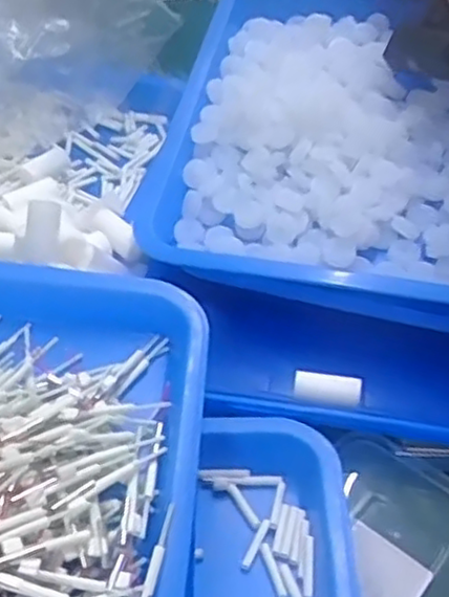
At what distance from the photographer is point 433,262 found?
491 millimetres

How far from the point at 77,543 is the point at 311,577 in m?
0.119

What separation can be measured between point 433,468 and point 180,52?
0.596 meters

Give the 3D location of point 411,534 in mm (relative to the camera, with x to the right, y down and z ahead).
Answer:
(101, 128, 399)

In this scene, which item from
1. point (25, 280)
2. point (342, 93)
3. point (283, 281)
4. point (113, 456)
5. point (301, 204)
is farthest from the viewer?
point (342, 93)

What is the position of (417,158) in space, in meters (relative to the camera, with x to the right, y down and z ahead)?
(0.139, -0.101, 0.543)

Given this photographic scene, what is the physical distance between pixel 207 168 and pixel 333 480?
0.248 m

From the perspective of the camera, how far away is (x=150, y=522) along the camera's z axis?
1.153 feet

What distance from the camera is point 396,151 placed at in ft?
1.768

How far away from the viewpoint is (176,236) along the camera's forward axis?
0.514 m

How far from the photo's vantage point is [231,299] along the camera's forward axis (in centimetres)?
49.0

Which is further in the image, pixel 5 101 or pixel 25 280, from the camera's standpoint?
pixel 5 101

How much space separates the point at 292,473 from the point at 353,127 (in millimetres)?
265

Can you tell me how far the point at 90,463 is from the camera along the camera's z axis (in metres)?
0.351

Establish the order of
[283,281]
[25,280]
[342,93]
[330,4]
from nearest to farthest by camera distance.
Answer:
[25,280] < [283,281] < [342,93] < [330,4]

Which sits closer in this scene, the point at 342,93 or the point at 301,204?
the point at 301,204

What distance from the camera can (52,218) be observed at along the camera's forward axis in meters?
0.458

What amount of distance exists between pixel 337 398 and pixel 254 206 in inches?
5.85

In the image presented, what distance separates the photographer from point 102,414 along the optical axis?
14.58 inches

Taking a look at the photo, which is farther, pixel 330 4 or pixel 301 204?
pixel 330 4

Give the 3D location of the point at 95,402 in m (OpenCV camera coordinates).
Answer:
(-0.067, 0.054, 0.380)

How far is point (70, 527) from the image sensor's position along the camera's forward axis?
335mm

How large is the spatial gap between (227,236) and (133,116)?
0.223m
